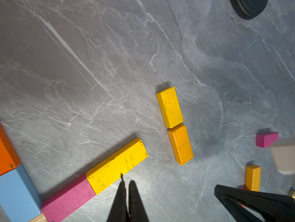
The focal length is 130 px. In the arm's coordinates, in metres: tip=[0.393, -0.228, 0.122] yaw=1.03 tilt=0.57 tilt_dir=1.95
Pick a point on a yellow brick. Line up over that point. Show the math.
Yellow brick: at (117, 165)
Spot straight below the gripper: (103, 149)
Error right in the picture ≈ 0.018 m
Error up in the picture ≈ -0.021 m
Picture right, in the arm's axes = (cos(yaw), sin(yaw)) = (cos(1.03), sin(1.03)) = (0.515, 0.857)
Picture up, in the arm's axes = (-sin(yaw), cos(yaw)) = (-0.857, 0.515)
Move = error right * picture right + error up * picture up = 0.018 * (0.515, 0.857) + (-0.021) * (-0.857, 0.515) = (0.027, 0.005) m
New position = tip + move = (0.393, -0.228) + (0.027, 0.005) = (0.420, -0.223) m
Distance to move = sqrt(0.027^2 + 0.005^2) = 0.027 m
Already lined up (within 0.02 m)? 0.027 >= 0.02, so no
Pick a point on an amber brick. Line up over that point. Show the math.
Amber brick: at (181, 144)
Spot straight below the gripper: (103, 149)
Error right in the picture ≈ 0.132 m
Error up in the picture ≈ -0.001 m
Picture right, in the arm's axes = (cos(yaw), sin(yaw)) = (cos(1.03), sin(1.03)) = (0.515, 0.857)
Picture up, in the arm's axes = (-sin(yaw), cos(yaw)) = (-0.857, 0.515)
Move = error right * picture right + error up * picture up = 0.132 * (0.515, 0.857) + (-0.001) * (-0.857, 0.515) = (0.069, 0.113) m
New position = tip + move = (0.393, -0.228) + (0.069, 0.113) = (0.462, -0.115) m
Distance to move = sqrt(0.069^2 + 0.113^2) = 0.132 m
Already lined up (within 0.02 m)? 0.132 >= 0.02, so no
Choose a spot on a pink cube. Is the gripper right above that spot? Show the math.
Pink cube: at (266, 138)
Spot straight below the gripper: (103, 149)
Error right in the picture ≈ 0.393 m
Error up in the picture ≈ -0.013 m (measured parallel to the ground, though from here the point appears above the landing spot)
Picture right, in the arm's axes = (cos(yaw), sin(yaw)) = (cos(1.03), sin(1.03)) = (0.515, 0.857)
Picture up, in the arm's axes = (-sin(yaw), cos(yaw)) = (-0.857, 0.515)
Move = error right * picture right + error up * picture up = 0.393 * (0.515, 0.857) + (-0.013) * (-0.857, 0.515) = (0.214, 0.330) m
New position = tip + move = (0.393, -0.228) + (0.214, 0.330) = (0.607, 0.102) m
Distance to move = sqrt(0.214^2 + 0.330^2) = 0.393 m
Lined up (within 0.02 m)? 0.393 >= 0.02, so no
